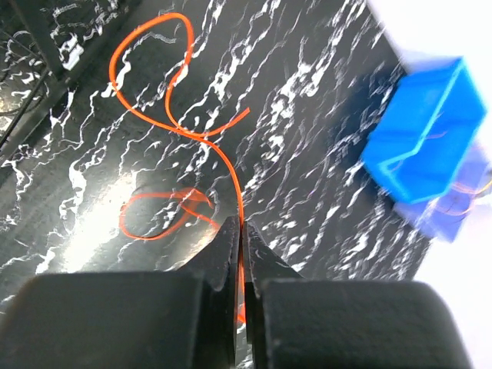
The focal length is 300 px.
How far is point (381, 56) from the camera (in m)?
0.582
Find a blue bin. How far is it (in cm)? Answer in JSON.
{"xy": [417, 146], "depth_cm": 50.1}
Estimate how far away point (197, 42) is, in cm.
40.3
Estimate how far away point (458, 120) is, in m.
0.624
